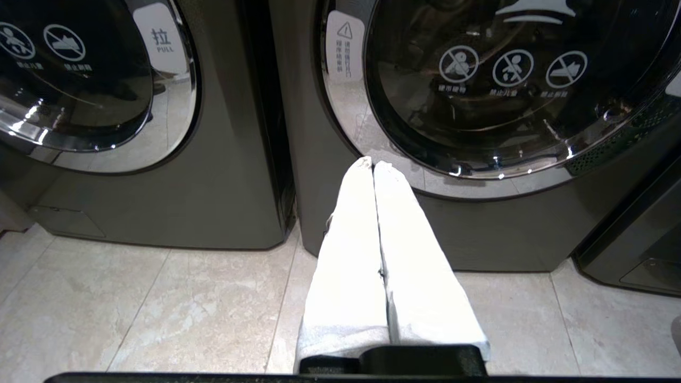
* **farther of the point at (x=259, y=164) and the pale floor at (x=160, y=304):** pale floor at (x=160, y=304)
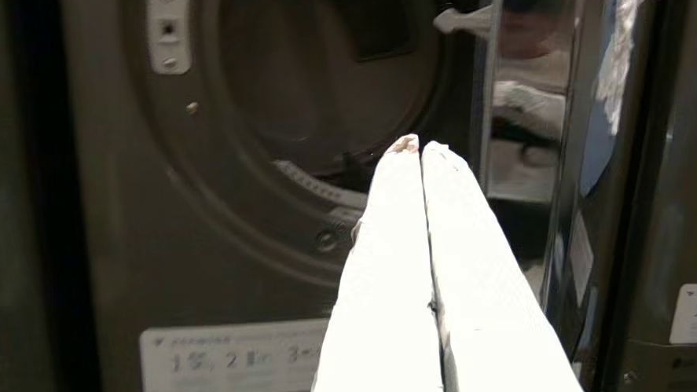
* **farther of the point at (x=438, y=63) and the point at (x=87, y=132):** point at (x=438, y=63)
